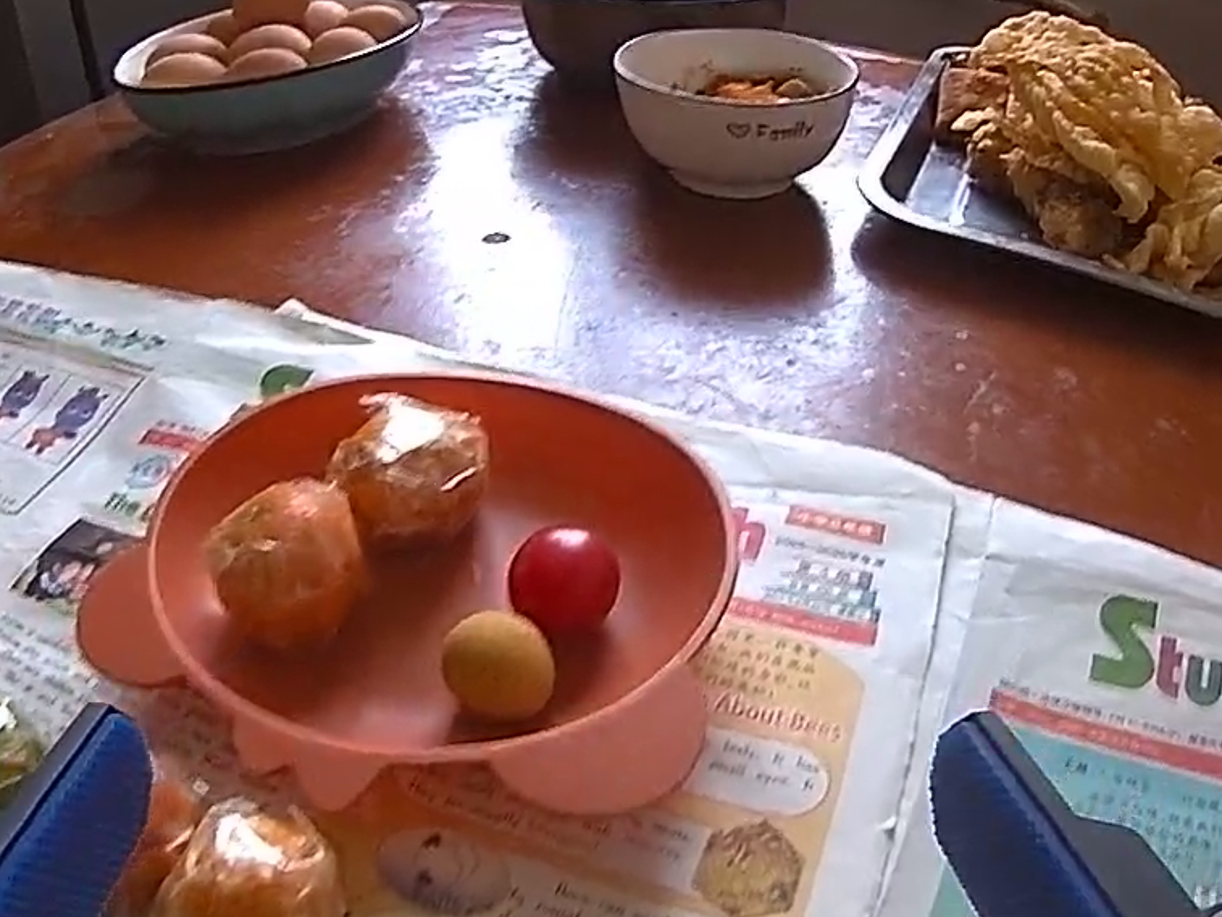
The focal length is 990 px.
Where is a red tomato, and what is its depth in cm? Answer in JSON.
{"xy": [564, 577], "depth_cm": 24.0}
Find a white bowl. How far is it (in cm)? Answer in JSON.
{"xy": [715, 146], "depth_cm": 41.0}
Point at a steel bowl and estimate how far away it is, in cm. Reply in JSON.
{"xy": [581, 0], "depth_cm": 49.1}
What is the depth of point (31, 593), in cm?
27.3
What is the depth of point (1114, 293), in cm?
37.7
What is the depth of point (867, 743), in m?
0.224
